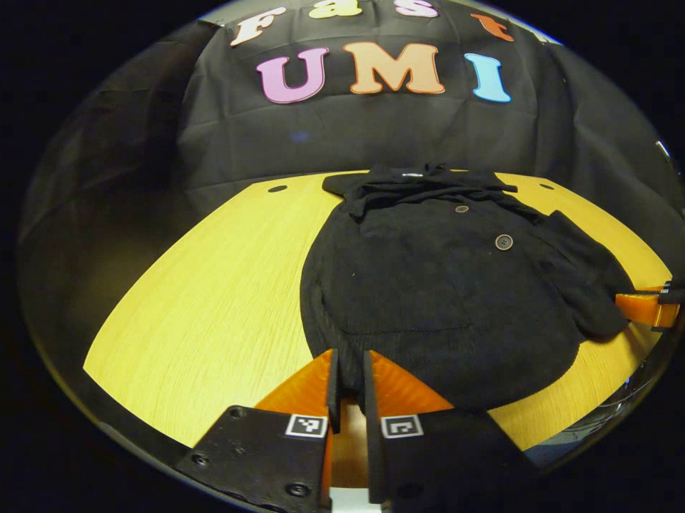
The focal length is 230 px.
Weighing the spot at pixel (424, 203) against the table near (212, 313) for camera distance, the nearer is the table near (212, 313).
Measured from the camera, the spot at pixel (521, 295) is 5.9 inches away.
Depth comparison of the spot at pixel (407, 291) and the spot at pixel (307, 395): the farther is the spot at pixel (407, 291).
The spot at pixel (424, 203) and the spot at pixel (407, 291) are 8.6 inches apart.
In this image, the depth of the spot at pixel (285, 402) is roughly 3.1 inches.
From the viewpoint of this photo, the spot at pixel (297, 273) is 9.1 inches away.
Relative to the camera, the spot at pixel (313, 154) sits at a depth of 30.3 inches.
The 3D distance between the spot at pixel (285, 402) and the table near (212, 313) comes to 5.9 inches.
